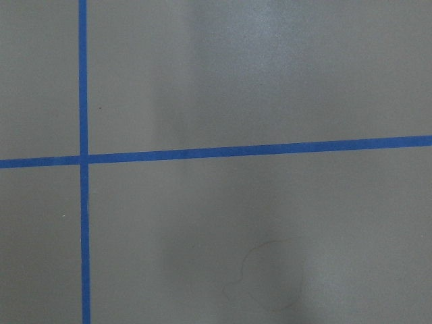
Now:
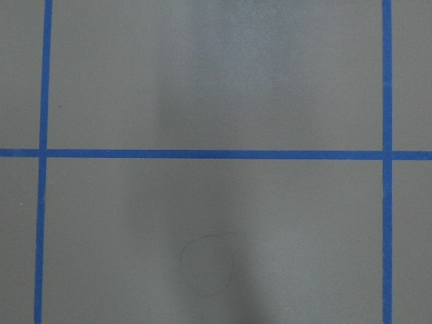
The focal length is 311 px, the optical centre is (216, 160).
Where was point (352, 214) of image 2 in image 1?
out of view
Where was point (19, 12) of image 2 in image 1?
[52, 12]
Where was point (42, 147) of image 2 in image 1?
[83, 153]
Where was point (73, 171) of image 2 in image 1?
[118, 177]
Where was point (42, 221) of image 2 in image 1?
[86, 234]
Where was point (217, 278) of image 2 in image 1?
[285, 290]
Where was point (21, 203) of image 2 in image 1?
[63, 215]
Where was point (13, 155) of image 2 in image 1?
[53, 164]
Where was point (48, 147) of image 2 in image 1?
[89, 153]
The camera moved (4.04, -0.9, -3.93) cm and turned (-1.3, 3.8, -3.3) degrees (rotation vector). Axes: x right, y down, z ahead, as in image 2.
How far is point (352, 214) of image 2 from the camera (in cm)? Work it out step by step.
Same point in image 1: out of view, so can't triangulate
Estimated depth ≈ 35.7 cm
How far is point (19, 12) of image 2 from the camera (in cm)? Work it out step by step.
Same point in image 1: (52, 12)
Lens distortion: small
With the camera's turn undone = (52, 12) rotated by (1.3, -3.8, 3.3) degrees = (32, -13)
Disparity in y = -13 − 12 = -25 px
Pixels from centre = -13 − 160 = -173 px
Depth = (focal length × move down − pixels from centre × move ahead) / disparity = (311 × (-0.9) − (-173) × (-3.93)) / (-25) = (-279.9 − 679.89) / (-25) = -959.79 / (-25) = 38.4 cm
